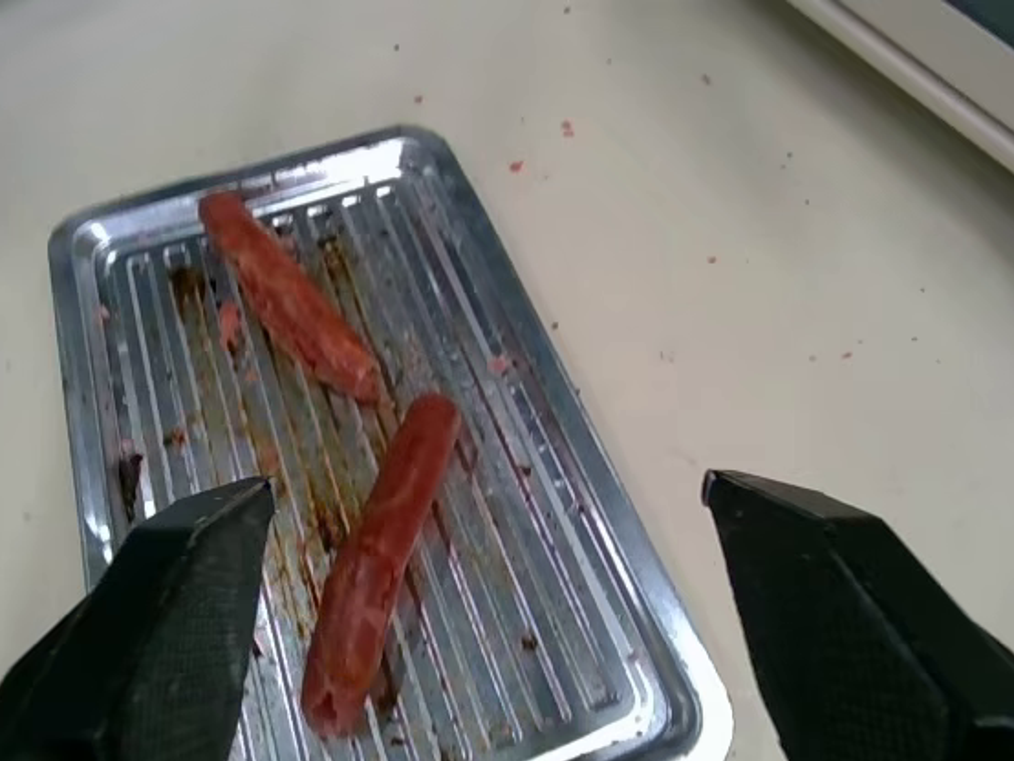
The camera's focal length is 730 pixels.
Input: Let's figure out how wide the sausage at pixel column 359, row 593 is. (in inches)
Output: 0.7 inches.
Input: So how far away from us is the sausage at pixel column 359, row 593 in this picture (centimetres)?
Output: 18.6 centimetres.
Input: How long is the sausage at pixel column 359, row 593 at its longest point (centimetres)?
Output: 9.7 centimetres.
